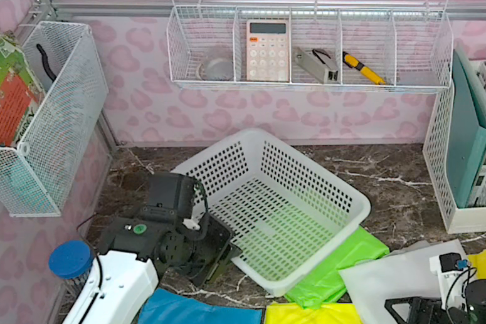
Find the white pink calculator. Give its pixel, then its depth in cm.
(268, 46), 96.6 cm
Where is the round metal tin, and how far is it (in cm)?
(211, 67), 95.4 cm
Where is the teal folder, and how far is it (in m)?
(472, 128), 0.834 m
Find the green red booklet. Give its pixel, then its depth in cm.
(0, 89), 74.4 cm
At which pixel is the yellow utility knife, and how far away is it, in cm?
(348, 59), 100.6 cm
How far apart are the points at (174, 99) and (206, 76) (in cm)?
22.3
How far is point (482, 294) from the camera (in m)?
0.680
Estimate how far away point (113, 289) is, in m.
0.498
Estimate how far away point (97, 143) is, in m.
1.215
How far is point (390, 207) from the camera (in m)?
1.099
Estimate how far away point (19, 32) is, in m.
0.878
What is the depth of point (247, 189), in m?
1.030
